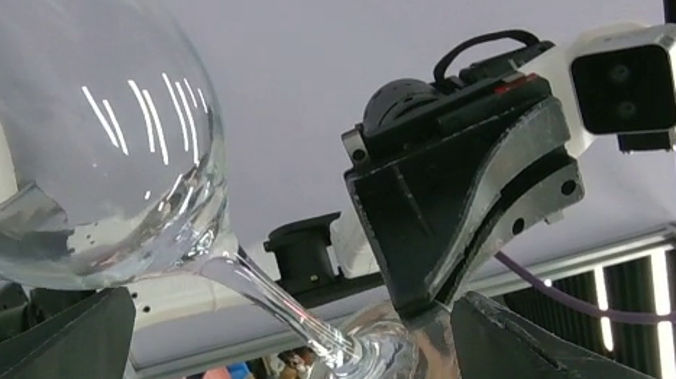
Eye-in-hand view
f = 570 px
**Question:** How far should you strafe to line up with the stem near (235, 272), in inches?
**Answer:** 0.6 inches to the left

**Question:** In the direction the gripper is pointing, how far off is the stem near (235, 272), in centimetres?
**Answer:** ~1.1 centimetres

